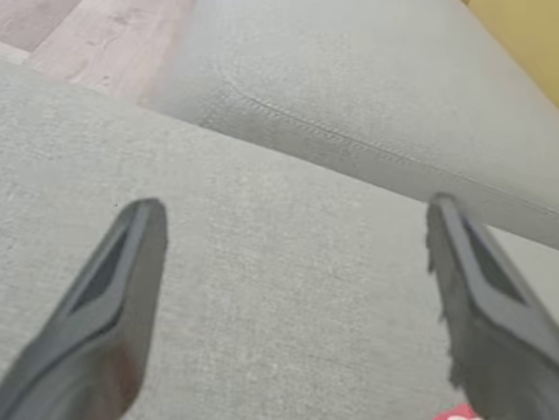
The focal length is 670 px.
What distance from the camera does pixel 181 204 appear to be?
365 mm

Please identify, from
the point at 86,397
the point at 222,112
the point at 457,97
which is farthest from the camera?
the point at 457,97

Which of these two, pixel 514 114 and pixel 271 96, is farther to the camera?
pixel 514 114

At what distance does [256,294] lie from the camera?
1.056ft

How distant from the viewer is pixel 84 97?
45.0 centimetres

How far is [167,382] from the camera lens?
10.36 inches

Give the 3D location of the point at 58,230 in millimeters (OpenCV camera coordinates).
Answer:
(-102, 9, 312)

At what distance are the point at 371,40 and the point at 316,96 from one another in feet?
0.662

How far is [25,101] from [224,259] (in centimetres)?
17.3

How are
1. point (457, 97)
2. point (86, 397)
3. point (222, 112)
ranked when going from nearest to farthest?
point (86, 397)
point (222, 112)
point (457, 97)

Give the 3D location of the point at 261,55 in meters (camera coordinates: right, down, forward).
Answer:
(-0.019, -0.161, 0.687)

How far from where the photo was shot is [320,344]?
31.1 centimetres

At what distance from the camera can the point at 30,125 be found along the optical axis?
1.262 ft

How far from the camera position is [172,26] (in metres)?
1.624

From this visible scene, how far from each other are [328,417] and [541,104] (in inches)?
31.96

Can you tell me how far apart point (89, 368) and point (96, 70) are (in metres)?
1.282

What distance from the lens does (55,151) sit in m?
0.368

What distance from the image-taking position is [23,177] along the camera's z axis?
338 mm

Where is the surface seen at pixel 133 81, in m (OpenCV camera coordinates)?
(-0.286, -0.252, 1.300)

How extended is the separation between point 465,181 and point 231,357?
44.4 cm

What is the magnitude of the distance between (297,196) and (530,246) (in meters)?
0.200

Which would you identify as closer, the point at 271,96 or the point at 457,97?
the point at 271,96
